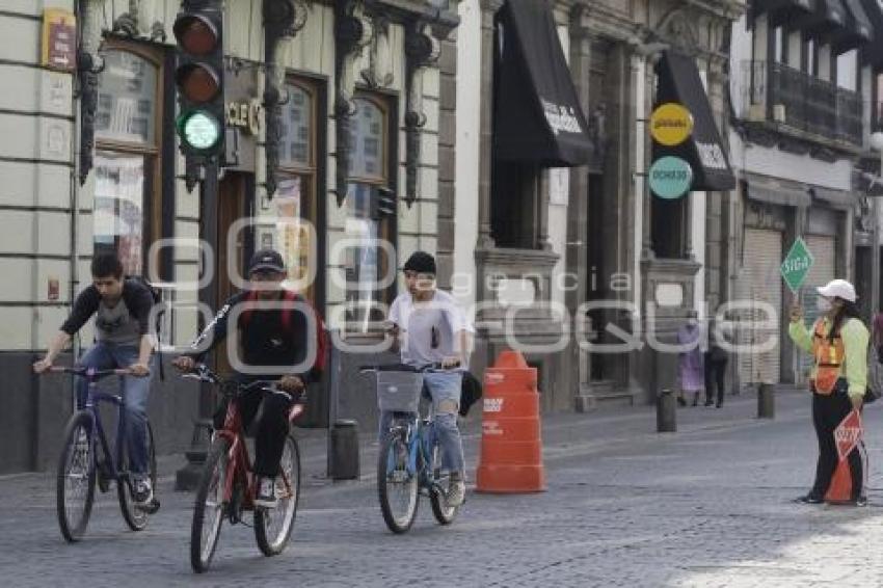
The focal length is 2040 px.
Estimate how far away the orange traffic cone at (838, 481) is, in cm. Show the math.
Endpoints: (843, 458), (839, 504)
Physical size ≈ 34.3 cm
Apparent size = √((843 − 839)² + (504 − 458)²) = 46 px
Distance from the camera = focal length × physical size ÷ apparent size = 2040 × 34.3 ÷ 46 = 1521.1 cm
